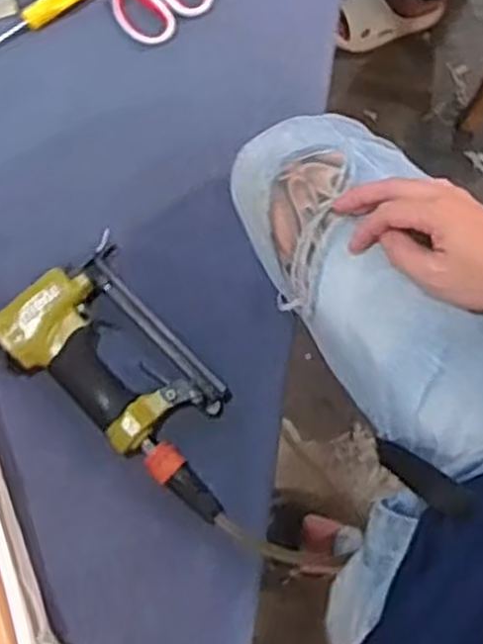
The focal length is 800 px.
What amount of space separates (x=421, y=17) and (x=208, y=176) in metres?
0.986

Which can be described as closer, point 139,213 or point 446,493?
point 446,493

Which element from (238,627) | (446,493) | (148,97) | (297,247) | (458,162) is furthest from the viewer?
(458,162)

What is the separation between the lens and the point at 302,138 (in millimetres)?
661

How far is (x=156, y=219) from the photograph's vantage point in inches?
30.28

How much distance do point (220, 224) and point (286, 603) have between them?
0.817 m

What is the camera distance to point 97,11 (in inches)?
31.74

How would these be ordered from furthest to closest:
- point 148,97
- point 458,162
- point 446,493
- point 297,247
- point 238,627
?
1. point 458,162
2. point 148,97
3. point 238,627
4. point 297,247
5. point 446,493

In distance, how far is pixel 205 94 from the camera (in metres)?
0.793

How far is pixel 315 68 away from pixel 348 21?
0.824 meters

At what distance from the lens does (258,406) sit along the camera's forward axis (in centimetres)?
73.7

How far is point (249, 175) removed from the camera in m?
0.687

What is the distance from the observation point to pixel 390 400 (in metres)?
0.631

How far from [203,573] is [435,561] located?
240 mm

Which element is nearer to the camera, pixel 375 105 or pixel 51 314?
pixel 51 314

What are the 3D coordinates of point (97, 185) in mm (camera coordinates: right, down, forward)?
(-142, -136, 781)

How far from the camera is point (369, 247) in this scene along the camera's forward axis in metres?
0.605

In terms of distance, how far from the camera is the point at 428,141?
1538mm

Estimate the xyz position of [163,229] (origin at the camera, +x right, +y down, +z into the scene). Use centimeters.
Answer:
(-7.4, -9.1, 76.7)

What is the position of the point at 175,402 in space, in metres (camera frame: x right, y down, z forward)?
(-0.057, 0.067, 0.724)

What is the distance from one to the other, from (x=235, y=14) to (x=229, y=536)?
0.509 m

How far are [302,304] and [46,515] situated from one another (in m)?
0.283

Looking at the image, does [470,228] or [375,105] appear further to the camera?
[375,105]
